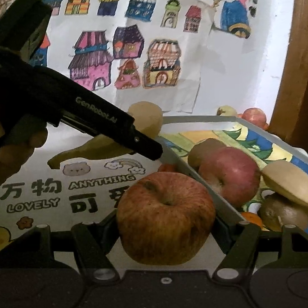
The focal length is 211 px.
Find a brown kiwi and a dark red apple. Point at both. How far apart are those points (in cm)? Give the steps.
Brown kiwi: pixel (286, 215), depth ≈ 17.9 cm
Dark red apple: pixel (228, 176), depth ≈ 20.3 cm
Offset across the image ≈ 6.9 cm
Depth offset = 20.3 − 17.9 = 2.4 cm
Straight-line distance = √(offset across the image² + depth offset²) = √(6.9² + 2.4²) = 7.3 cm
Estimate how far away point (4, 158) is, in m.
0.129
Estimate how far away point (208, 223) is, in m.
0.108
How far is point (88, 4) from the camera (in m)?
0.258
